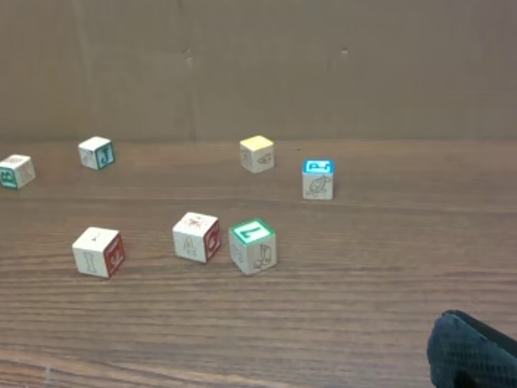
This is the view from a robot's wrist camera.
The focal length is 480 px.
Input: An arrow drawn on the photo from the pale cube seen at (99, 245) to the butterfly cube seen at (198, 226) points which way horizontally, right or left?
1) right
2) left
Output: 1
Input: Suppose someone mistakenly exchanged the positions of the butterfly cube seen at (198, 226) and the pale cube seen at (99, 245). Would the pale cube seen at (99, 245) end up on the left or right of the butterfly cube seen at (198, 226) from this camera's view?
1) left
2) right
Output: 2
